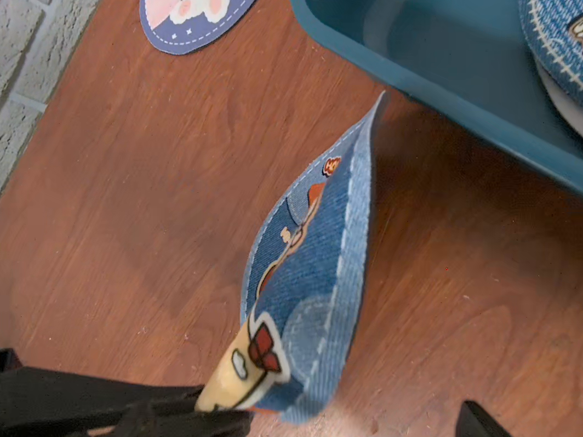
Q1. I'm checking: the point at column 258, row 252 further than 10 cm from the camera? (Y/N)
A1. Y

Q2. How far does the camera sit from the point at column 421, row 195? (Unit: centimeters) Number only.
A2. 20.0

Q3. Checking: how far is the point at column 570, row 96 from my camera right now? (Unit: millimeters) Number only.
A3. 162

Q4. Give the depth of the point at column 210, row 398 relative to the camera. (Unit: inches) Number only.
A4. 5.5

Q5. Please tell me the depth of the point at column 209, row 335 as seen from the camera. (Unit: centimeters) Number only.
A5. 26.2

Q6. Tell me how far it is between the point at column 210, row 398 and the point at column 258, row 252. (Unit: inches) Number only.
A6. 3.6

